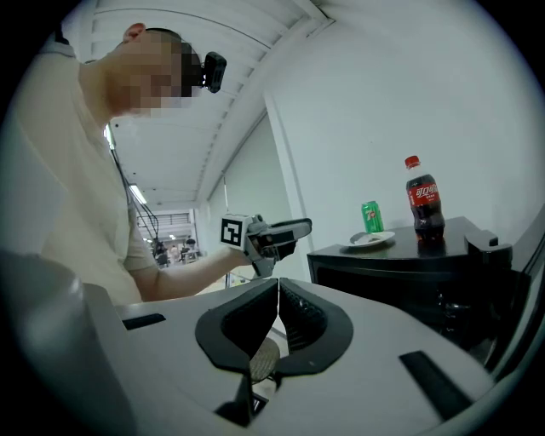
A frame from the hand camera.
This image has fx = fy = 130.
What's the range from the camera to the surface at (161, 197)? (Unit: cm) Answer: 287 centimetres
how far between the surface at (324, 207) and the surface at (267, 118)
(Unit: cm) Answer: 128 centimetres
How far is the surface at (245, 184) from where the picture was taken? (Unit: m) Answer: 1.68 metres
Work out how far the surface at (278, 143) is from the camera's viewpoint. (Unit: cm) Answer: 88 centimetres
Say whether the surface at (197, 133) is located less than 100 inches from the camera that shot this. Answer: Yep
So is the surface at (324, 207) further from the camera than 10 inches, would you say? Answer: Yep
